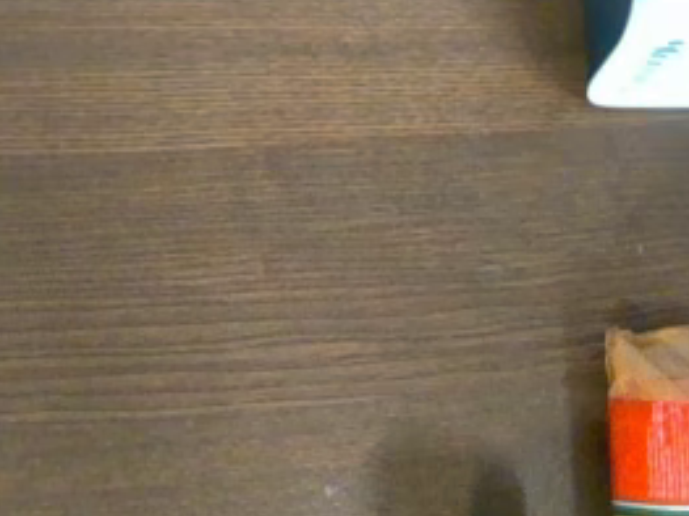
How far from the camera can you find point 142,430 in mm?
318

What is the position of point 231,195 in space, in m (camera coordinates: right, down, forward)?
(-0.045, -0.025, 0.342)

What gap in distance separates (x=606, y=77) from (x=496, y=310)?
0.10 m

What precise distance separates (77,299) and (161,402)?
0.05 meters

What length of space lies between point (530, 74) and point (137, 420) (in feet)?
0.72

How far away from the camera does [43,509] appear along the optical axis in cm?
30.7

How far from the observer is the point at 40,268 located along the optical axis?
324 mm

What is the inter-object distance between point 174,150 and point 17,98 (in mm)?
65

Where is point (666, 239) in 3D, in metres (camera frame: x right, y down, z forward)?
(0.138, -0.007, 0.370)

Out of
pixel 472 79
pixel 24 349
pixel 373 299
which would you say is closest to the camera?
pixel 24 349

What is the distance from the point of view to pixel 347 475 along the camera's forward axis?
328 mm

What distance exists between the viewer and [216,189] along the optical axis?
0.34m

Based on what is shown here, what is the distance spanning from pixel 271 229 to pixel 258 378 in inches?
2.36

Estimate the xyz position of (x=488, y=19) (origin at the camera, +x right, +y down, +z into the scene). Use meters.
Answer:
(0.062, -0.102, 0.376)

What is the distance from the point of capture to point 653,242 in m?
0.37

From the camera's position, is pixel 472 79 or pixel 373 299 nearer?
pixel 373 299

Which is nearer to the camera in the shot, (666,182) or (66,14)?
(66,14)

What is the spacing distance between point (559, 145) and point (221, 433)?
0.19 metres

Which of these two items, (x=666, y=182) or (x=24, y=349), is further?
(x=666, y=182)

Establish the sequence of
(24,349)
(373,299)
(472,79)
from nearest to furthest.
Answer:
(24,349)
(373,299)
(472,79)

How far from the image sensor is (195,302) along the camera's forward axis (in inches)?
13.05

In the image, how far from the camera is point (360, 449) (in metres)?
0.33

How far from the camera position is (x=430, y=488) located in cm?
33.2
